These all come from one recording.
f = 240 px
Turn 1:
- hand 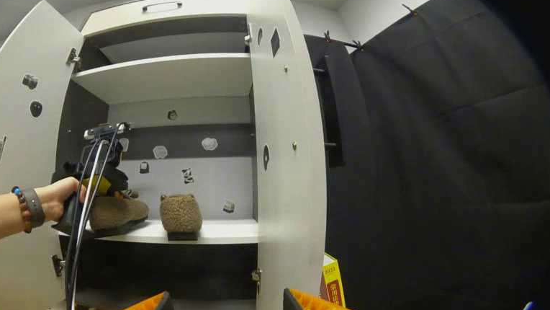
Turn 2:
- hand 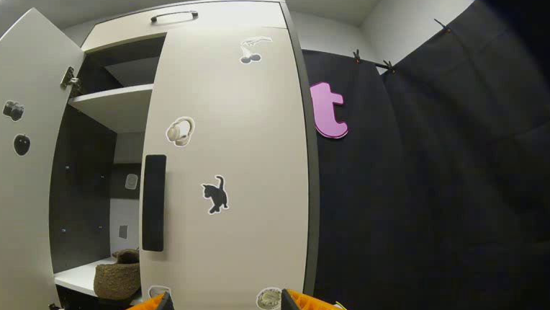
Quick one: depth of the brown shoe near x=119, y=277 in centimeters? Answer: 25.1 centimetres
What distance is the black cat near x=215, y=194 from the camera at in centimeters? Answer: 31.5 centimetres
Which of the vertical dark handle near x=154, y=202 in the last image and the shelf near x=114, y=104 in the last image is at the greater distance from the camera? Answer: The shelf
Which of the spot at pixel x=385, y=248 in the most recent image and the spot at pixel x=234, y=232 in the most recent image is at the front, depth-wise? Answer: The spot at pixel x=234, y=232 in the most recent image
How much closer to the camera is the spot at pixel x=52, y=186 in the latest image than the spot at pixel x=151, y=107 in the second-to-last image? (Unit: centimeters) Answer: 39.9 centimetres
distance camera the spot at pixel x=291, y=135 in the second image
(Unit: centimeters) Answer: 35.7 centimetres
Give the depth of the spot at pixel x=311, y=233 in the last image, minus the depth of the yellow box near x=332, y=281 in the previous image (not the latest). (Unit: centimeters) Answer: -15.1 centimetres
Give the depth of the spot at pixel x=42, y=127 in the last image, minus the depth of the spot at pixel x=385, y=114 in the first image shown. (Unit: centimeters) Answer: -69.7 centimetres
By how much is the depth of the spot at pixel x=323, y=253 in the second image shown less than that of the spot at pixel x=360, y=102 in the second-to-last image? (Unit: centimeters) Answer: 28.9 centimetres
